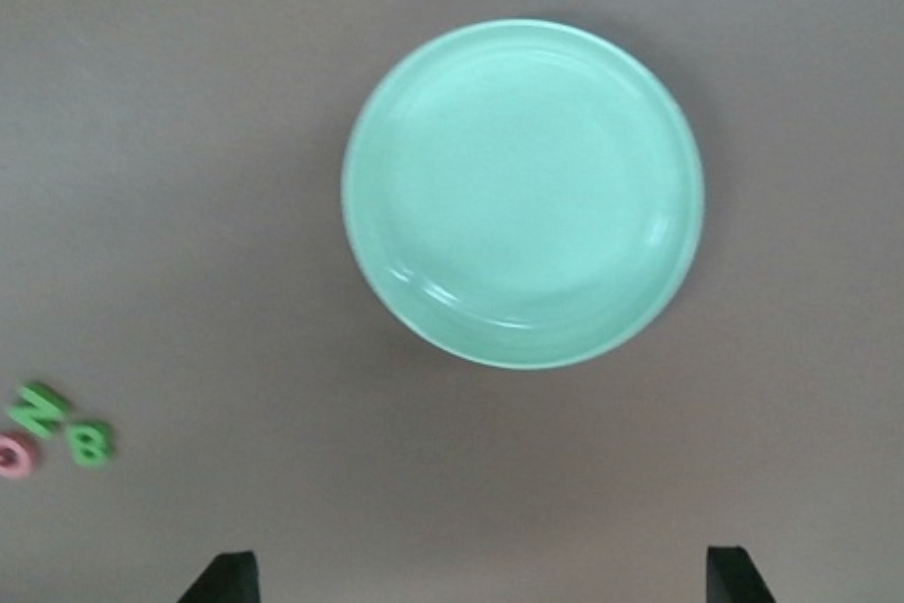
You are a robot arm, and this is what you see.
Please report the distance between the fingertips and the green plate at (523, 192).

0.300m

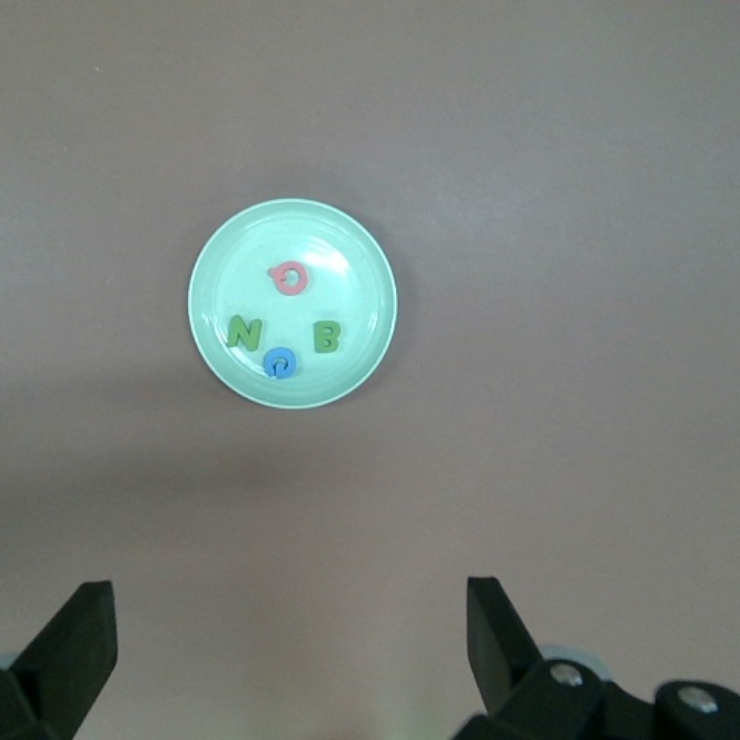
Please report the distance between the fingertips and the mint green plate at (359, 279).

0.443m

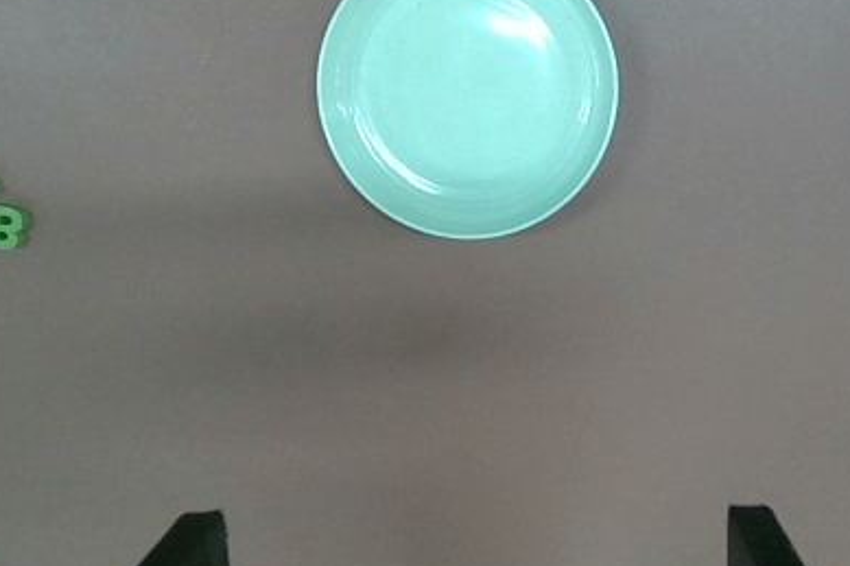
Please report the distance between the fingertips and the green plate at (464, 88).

0.439m

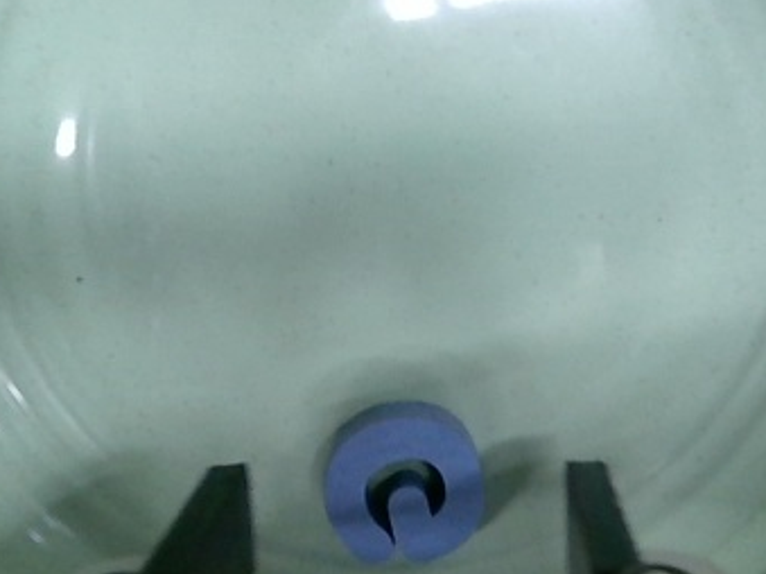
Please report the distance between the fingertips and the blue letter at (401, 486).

0.004m

